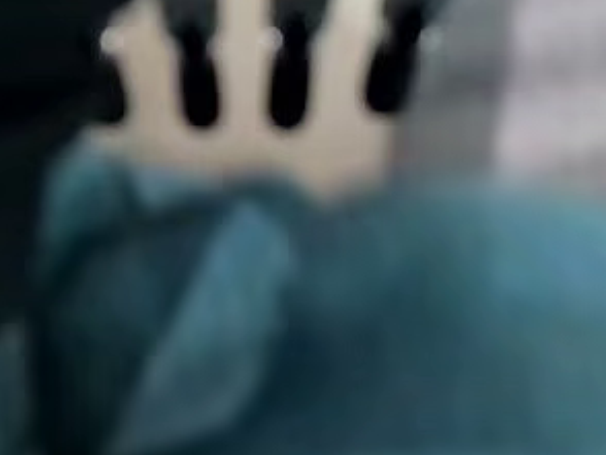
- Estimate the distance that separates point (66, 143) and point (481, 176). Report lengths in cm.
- 43 centimeters
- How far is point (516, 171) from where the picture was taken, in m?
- 0.49 meters
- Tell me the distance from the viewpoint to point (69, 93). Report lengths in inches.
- 3 inches
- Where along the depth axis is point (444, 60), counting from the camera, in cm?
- 56 centimeters
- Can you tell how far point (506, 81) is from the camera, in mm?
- 516 millimeters
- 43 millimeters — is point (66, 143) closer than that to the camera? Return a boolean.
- false
